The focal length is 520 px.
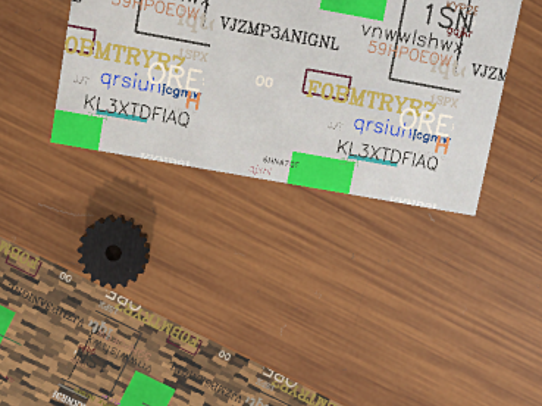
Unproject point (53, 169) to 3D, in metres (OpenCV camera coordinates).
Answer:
(-0.103, -0.016, 0.231)

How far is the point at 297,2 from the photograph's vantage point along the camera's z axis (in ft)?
0.826

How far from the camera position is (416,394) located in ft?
0.903

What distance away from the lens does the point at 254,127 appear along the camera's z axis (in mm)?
251

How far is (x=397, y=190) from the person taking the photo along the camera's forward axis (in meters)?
0.267

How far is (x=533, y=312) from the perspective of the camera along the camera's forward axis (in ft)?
0.937

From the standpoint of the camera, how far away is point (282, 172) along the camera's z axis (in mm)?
255

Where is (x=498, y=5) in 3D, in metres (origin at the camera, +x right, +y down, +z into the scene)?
(0.105, -0.094, 0.272)

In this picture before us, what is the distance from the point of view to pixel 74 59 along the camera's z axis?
0.231m

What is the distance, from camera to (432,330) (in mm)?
275

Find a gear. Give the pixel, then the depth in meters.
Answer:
(106, 259), 0.221 meters
